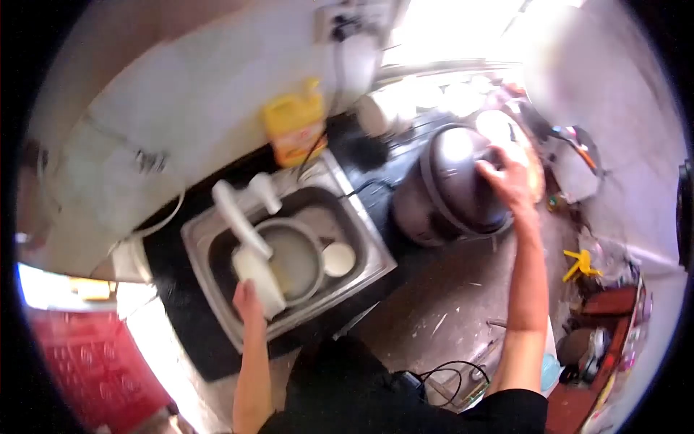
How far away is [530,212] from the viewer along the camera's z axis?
0.896 ft

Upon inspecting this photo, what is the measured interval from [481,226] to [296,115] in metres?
0.479

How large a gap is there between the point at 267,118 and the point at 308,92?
0.115 metres

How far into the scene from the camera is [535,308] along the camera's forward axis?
248 millimetres

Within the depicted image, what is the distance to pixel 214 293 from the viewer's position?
1.631ft

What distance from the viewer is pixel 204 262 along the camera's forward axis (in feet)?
1.724

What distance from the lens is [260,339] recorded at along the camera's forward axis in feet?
1.225

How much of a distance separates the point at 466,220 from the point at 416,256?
3.119 ft

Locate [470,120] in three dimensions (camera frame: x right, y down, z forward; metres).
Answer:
(0.436, -0.358, 0.703)

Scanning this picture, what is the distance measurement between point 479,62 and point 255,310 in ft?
3.920

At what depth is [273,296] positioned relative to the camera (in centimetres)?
50.6

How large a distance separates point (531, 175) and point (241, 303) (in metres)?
1.072

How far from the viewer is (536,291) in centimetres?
25.1

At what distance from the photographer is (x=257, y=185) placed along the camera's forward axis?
504 millimetres

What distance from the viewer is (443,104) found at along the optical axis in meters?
0.665

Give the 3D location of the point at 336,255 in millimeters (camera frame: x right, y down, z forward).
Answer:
(-62, 129, 707)

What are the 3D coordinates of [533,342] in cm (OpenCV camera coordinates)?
(26.6, 19.0, 20.8)
